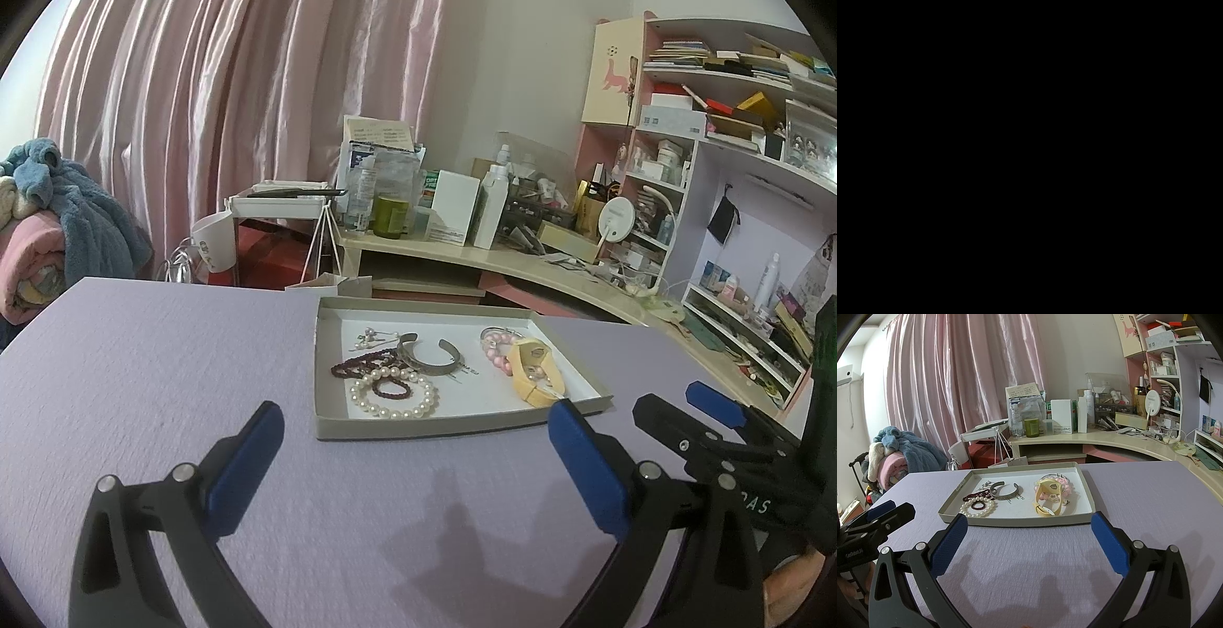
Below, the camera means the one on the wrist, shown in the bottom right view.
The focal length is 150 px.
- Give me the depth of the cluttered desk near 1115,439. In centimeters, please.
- about 63.1 cm
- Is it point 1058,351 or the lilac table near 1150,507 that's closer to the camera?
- the lilac table near 1150,507
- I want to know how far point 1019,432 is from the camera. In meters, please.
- about 0.760 m
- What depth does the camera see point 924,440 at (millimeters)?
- about 1046 mm
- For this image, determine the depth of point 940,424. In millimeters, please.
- about 1046 mm
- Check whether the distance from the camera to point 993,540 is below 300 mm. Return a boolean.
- true
